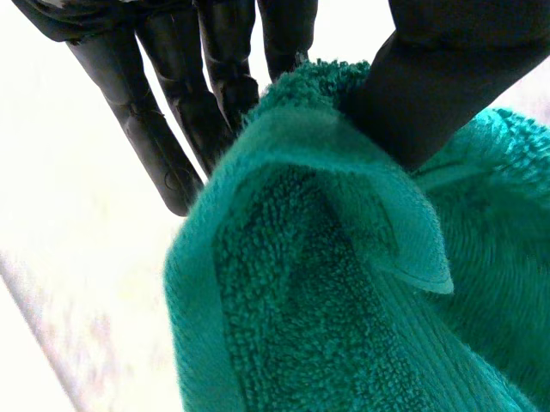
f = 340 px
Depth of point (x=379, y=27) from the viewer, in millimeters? 816 millimeters.
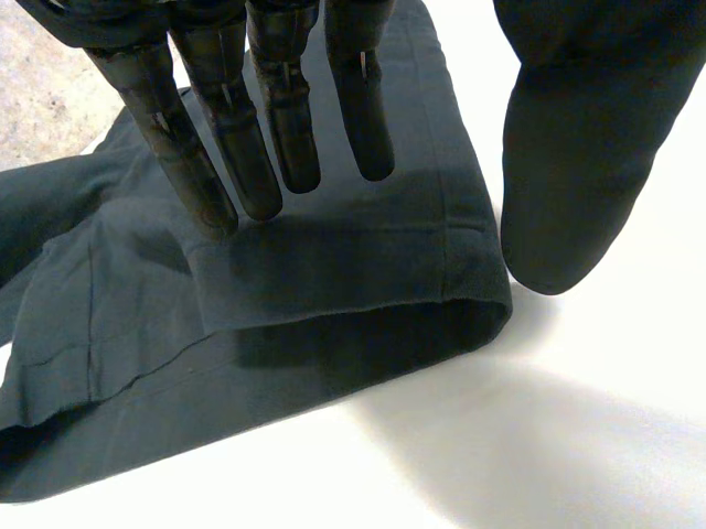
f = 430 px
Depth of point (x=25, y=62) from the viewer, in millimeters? 674 millimeters.
